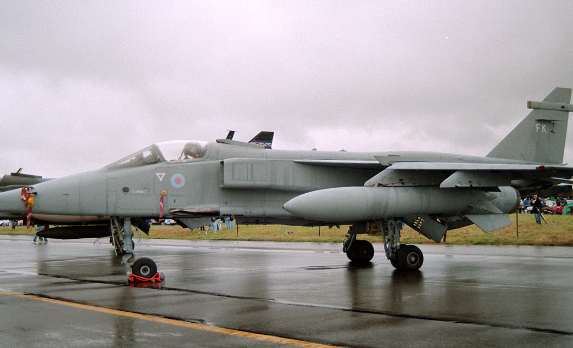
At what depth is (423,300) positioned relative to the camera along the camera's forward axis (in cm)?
766

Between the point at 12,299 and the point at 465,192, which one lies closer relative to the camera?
the point at 12,299

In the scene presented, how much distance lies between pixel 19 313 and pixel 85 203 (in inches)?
153

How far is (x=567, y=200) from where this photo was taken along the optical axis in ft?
43.7

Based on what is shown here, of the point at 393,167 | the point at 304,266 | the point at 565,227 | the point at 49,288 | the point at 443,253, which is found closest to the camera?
the point at 565,227

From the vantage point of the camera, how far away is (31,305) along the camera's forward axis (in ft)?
23.9

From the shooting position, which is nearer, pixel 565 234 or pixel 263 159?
pixel 565 234

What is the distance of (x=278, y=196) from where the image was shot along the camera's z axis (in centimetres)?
1200

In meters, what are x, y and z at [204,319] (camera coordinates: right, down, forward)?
(-1.04, 1.84, 6.21)

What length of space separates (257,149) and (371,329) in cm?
740

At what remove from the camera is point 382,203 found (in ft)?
35.6

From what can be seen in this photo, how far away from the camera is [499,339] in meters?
5.07

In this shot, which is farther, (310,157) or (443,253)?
(443,253)

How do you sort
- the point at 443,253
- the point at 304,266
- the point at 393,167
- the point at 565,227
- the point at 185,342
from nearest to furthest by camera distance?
the point at 185,342 < the point at 565,227 < the point at 393,167 < the point at 304,266 < the point at 443,253

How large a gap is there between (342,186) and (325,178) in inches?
20.6

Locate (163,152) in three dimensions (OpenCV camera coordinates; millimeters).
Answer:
(-2802, -493, 11193)

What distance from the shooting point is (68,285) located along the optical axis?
9.87 meters

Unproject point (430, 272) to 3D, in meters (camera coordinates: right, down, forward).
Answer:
(3.42, 2.35, 11.71)

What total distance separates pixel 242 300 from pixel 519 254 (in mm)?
11483

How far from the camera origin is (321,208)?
10.1 metres

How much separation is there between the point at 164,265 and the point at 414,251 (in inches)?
276

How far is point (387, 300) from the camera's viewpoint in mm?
7665

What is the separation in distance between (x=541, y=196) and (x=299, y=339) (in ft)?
38.1
